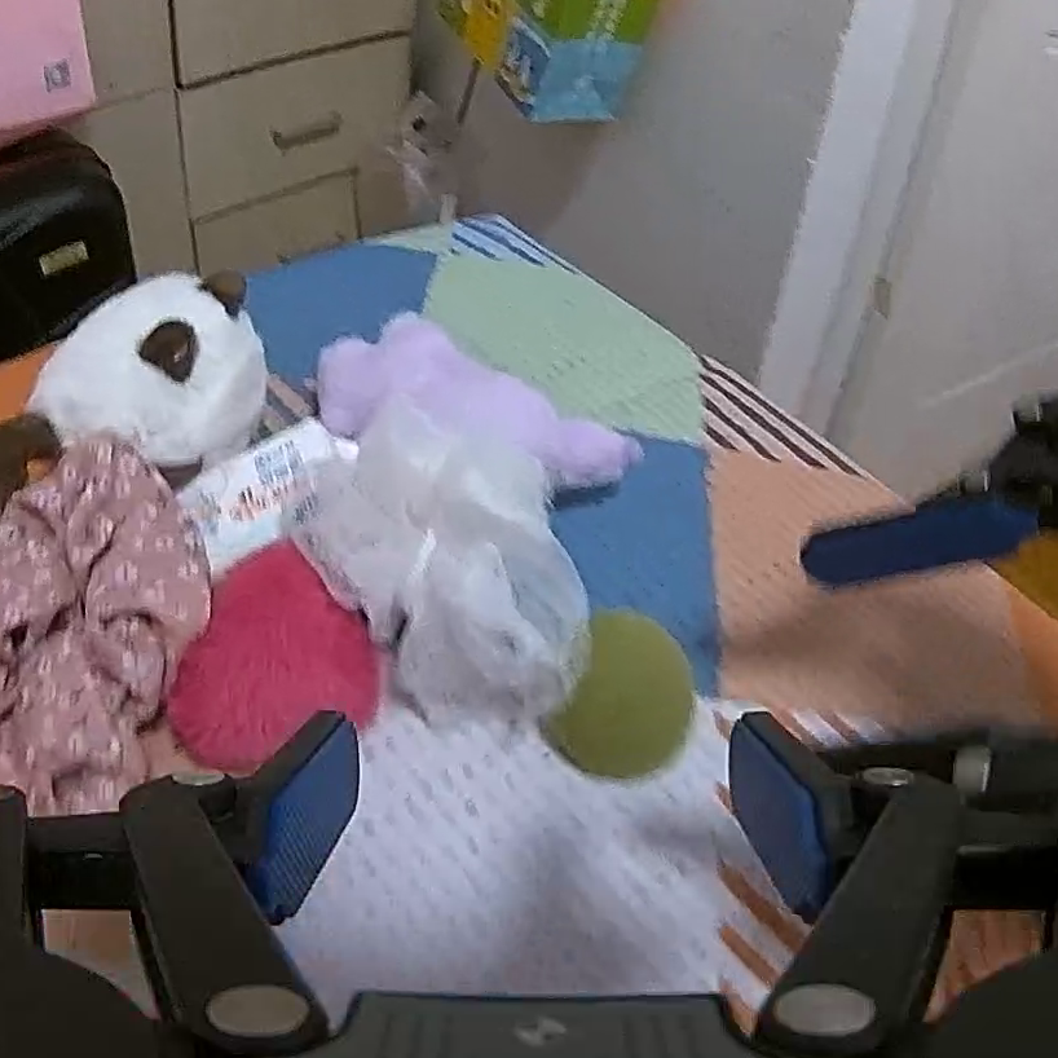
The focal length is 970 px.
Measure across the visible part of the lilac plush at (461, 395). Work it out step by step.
Physical size ≈ 11.4 cm
Opposite edges: (320, 361), (625, 436)
Size in pixels = √((625 − 320)² + (436 − 361)²) = 314 px
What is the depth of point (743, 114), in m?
0.832
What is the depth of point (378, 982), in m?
0.218
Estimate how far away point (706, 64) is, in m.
0.840
